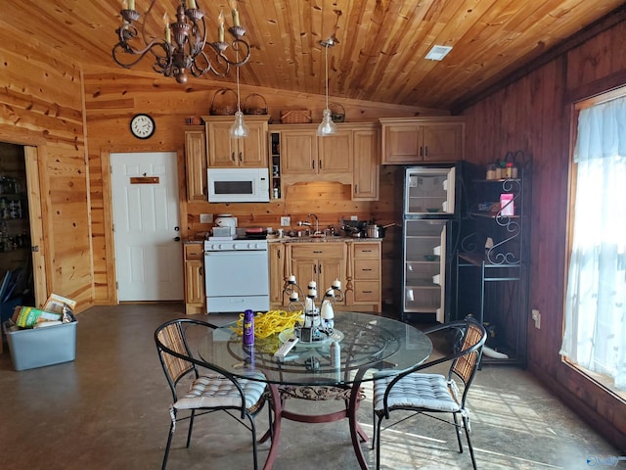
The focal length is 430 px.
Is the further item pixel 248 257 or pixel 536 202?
pixel 248 257

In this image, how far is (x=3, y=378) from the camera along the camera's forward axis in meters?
3.46

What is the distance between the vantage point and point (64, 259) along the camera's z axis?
4996 millimetres

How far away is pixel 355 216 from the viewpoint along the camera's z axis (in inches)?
218

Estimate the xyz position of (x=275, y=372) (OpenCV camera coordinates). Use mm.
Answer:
(-172, 627, 1950)

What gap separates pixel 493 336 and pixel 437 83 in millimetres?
2463

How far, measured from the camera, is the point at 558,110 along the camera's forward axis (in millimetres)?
3043

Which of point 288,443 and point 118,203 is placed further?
point 118,203

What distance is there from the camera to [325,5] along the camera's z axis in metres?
2.74

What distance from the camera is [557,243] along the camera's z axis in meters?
3.09

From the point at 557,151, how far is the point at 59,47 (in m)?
5.09

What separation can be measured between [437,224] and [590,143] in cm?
214

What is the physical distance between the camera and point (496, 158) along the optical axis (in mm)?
4105

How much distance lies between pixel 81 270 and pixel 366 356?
4.56 m

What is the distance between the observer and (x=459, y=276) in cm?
453

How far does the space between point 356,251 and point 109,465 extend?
132 inches

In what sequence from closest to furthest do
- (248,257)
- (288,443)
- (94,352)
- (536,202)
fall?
(288,443), (536,202), (94,352), (248,257)

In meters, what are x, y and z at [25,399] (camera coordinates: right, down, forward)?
(-2.09, 1.20, 3.11)

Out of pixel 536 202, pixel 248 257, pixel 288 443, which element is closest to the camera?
pixel 288 443

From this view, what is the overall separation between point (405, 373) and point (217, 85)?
4623 mm

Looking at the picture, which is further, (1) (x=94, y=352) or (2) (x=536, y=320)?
(1) (x=94, y=352)

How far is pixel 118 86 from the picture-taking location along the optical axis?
5.48 m

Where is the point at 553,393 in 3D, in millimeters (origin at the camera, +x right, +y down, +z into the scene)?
(1724, 1134, 3068)
